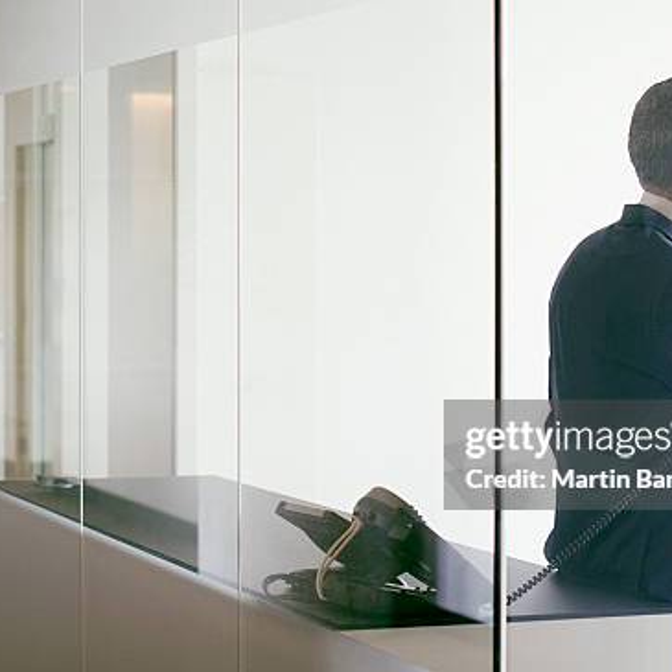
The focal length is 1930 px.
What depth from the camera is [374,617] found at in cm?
279

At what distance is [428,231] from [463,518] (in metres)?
0.38

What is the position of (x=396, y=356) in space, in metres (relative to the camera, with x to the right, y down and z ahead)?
(0.08, 0.03, 2.64)

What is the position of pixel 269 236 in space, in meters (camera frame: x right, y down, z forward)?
(-0.11, -0.16, 3.07)

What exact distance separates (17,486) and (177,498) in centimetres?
100

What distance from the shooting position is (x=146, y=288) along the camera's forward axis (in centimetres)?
362

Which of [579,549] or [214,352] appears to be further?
[214,352]

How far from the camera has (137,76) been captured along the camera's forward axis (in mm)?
3646

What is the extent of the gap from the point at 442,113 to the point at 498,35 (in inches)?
6.7

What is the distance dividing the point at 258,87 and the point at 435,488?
856mm

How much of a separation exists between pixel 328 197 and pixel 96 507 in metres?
1.28

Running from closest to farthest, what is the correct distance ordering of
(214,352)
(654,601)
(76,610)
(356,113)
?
(654,601)
(356,113)
(214,352)
(76,610)

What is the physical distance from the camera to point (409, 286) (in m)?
2.62

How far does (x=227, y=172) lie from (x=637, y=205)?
116cm

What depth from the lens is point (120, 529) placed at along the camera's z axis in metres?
3.79

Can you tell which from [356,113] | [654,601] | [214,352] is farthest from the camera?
[214,352]

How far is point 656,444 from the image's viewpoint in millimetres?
2243

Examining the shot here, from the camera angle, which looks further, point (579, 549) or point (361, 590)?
point (361, 590)

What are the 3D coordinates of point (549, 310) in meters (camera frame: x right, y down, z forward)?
(0.26, -0.03, 2.34)

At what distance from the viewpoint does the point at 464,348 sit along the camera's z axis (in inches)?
97.8

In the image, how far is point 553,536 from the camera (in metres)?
2.35

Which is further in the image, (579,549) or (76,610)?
(76,610)

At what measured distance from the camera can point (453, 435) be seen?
8.28 feet
